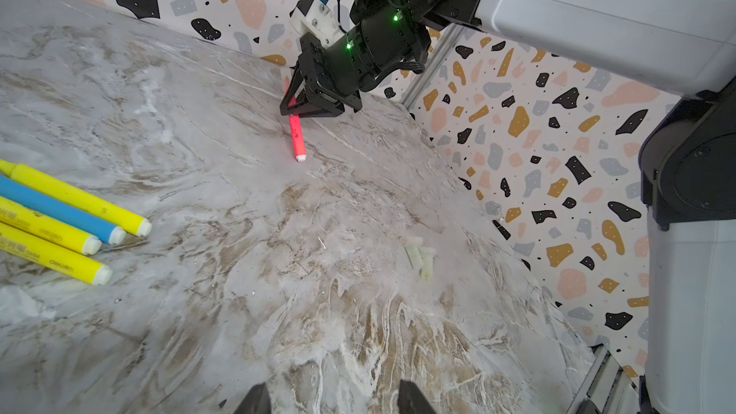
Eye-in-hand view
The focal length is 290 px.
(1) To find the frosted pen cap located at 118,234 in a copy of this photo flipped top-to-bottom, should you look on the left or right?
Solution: left
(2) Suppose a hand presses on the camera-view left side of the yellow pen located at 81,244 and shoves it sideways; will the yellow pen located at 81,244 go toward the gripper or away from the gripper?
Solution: toward the gripper
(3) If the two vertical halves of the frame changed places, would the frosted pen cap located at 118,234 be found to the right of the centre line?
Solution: yes
